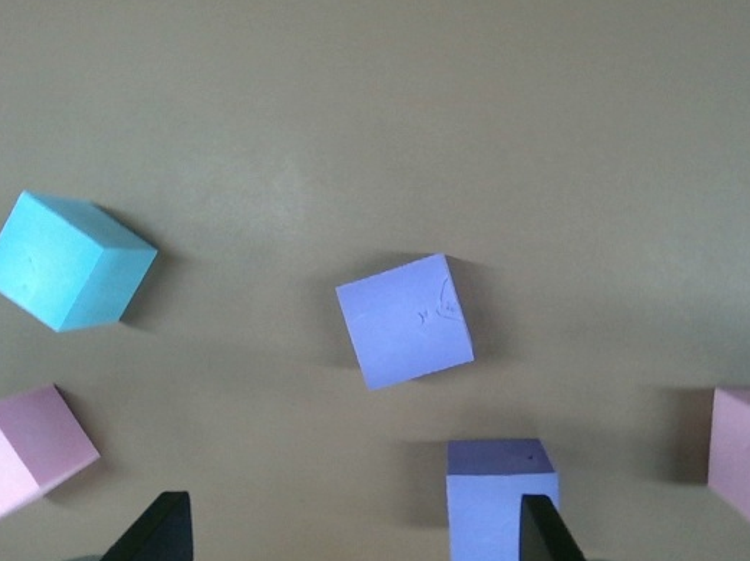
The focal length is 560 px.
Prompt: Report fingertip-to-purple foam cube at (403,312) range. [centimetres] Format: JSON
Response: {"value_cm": 15.0}

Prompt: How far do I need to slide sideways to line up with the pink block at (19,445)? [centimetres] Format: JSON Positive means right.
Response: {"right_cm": -22.0}

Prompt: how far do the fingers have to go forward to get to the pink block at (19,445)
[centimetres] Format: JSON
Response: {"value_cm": 17.6}

